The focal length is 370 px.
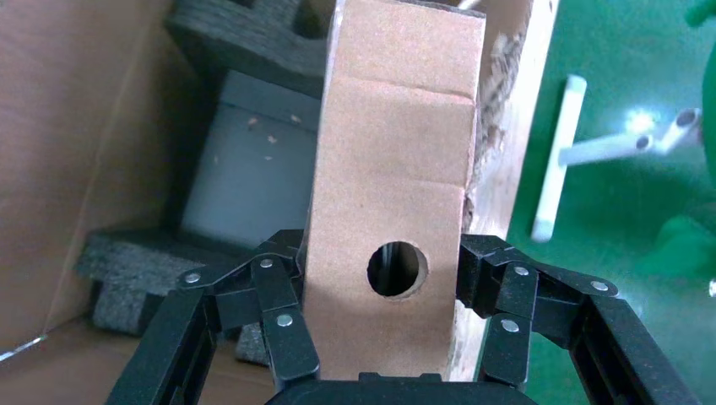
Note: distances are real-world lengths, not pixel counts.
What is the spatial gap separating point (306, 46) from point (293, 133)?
11.6 cm

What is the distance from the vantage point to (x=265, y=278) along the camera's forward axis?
106 mm

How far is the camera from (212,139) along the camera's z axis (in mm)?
461

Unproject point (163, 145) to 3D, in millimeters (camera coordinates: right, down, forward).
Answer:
(-235, -73, 436)

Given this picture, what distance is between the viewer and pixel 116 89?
34.0 centimetres

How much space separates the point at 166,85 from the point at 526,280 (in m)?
0.44

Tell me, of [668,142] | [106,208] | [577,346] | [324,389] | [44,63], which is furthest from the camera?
[668,142]

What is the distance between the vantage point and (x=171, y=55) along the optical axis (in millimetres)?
405

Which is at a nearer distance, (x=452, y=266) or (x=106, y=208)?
(x=452, y=266)

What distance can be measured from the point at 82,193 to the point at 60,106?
0.08 meters

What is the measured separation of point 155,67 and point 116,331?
0.28 meters

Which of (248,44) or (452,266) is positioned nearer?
(452,266)

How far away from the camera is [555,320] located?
0.355ft

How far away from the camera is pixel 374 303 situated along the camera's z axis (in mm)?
118

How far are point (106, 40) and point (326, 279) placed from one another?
0.33 meters

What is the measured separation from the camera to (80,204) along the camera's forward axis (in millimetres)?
337

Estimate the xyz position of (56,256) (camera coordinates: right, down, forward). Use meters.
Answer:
(-0.271, 0.045, 0.326)

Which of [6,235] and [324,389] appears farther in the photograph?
[6,235]

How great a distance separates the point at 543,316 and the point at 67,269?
0.41 meters

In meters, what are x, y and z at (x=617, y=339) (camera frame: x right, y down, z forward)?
(0.061, 0.032, 0.086)

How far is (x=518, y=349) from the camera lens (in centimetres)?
8.1

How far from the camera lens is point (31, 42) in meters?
0.25

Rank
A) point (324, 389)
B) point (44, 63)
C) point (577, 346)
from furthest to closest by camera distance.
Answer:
point (44, 63) → point (577, 346) → point (324, 389)
